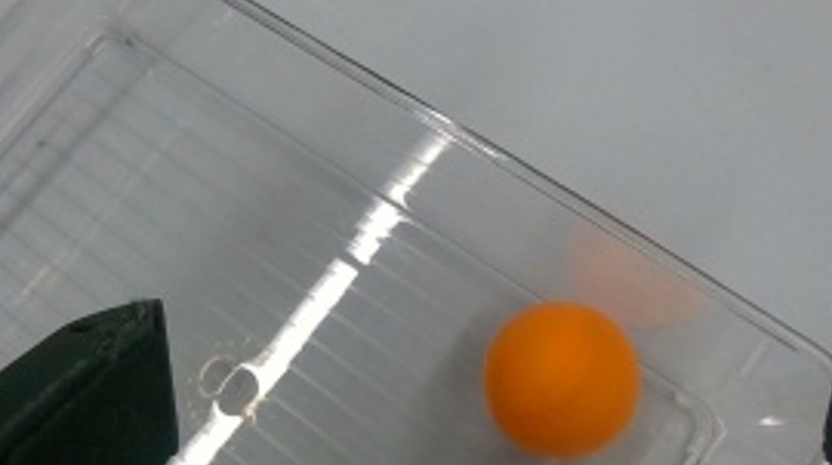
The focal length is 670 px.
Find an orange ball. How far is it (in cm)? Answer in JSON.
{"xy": [562, 377], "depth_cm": 16.0}
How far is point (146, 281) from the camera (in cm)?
22.4
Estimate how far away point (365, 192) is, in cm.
22.5
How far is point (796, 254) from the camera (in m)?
0.206
